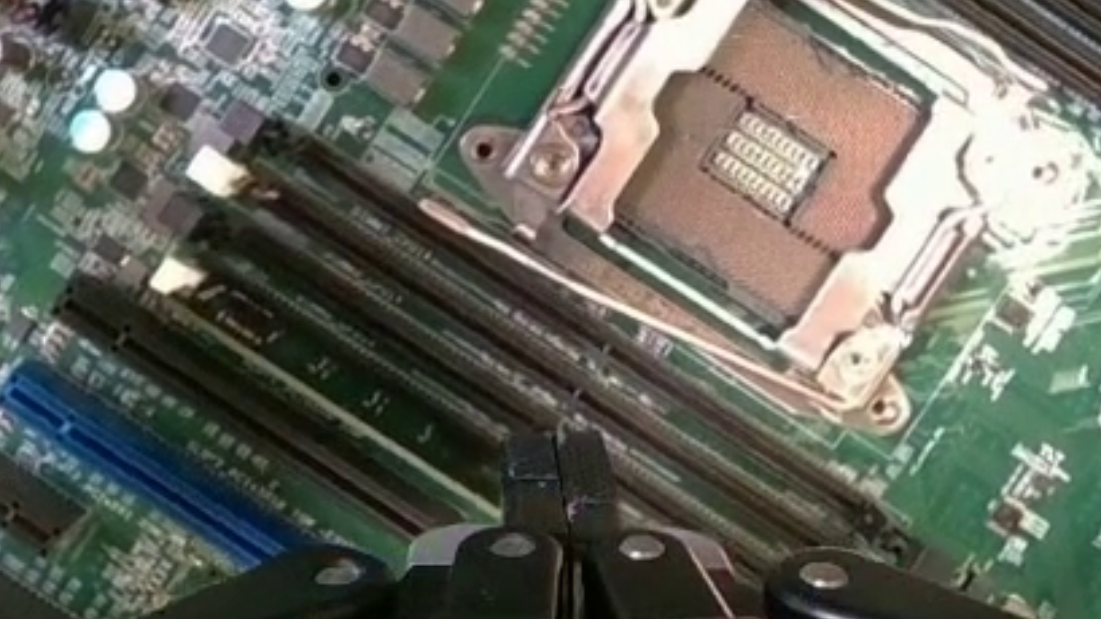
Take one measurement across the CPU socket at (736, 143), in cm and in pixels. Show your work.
Real span: about 8.3 cm
Edge pixels: (577, 59), (960, 261)
Span in pixels = sqrt((960 - 577)^2 + (261 - 59)^2) = 433 px
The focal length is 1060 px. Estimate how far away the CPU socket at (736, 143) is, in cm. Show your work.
Depth = focal length * real span / span in pixels = 1060 * 8.3 / 433 = 20.3 cm
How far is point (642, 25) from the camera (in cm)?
19.8
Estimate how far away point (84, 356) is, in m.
0.21
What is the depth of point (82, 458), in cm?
20.1
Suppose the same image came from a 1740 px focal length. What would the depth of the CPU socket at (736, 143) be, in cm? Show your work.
Depth = focal length * real span / span in pixels = 1740 * 8.3 / 433 = 33.4 cm
